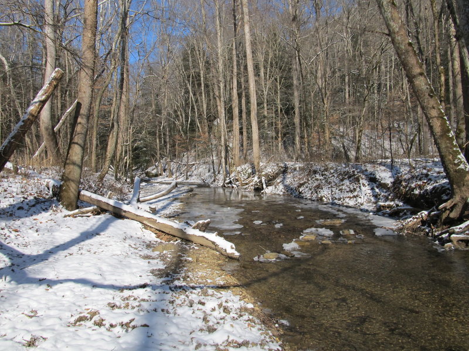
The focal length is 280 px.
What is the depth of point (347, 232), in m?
7.67
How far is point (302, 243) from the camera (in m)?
6.86
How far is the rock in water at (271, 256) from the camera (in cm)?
591.0
